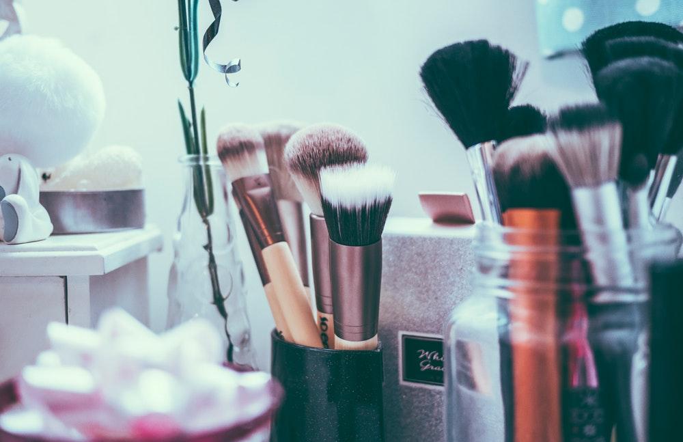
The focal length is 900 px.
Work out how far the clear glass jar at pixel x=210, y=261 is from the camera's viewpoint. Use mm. 525
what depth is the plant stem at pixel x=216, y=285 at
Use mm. 527
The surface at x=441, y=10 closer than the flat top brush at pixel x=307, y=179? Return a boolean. false
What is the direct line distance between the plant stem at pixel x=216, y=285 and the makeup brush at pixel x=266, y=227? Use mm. 65
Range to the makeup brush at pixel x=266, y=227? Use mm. 481
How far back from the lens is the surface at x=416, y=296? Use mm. 488
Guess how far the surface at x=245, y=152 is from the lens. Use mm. 484
